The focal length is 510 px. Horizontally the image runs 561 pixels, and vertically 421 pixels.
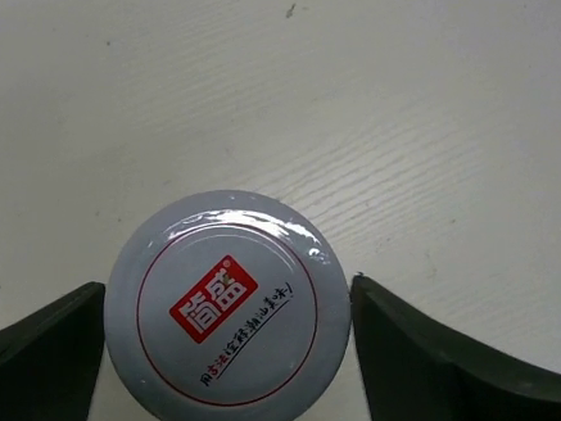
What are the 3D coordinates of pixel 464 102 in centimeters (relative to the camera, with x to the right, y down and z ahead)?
(8.3, -4.9, 23.7)

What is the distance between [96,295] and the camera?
133mm

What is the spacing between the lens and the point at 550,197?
0.759 ft

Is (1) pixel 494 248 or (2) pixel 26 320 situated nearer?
(2) pixel 26 320

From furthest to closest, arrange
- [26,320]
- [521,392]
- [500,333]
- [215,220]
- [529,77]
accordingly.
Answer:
[529,77], [500,333], [215,220], [26,320], [521,392]

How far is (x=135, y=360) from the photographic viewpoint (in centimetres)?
12.1

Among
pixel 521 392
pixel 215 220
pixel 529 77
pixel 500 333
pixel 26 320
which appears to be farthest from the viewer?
pixel 529 77

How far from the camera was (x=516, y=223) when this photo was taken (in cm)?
22.9

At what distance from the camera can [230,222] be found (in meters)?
0.13

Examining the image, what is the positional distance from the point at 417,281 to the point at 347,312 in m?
0.10

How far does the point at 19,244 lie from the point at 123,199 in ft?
0.17

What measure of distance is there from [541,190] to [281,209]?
0.15m

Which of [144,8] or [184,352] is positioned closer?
[184,352]

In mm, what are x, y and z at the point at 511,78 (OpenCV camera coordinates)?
(105, -60, 240)

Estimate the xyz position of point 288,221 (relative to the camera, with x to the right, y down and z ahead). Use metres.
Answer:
(0.002, 0.003, 0.128)

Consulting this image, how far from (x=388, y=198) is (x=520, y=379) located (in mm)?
155

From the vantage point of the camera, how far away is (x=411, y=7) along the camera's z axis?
0.24m

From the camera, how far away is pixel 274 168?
8.95 inches

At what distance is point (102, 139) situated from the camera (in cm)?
22.6

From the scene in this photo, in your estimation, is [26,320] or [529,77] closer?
[26,320]

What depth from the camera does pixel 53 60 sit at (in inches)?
9.10

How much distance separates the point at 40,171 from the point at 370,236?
0.15 m
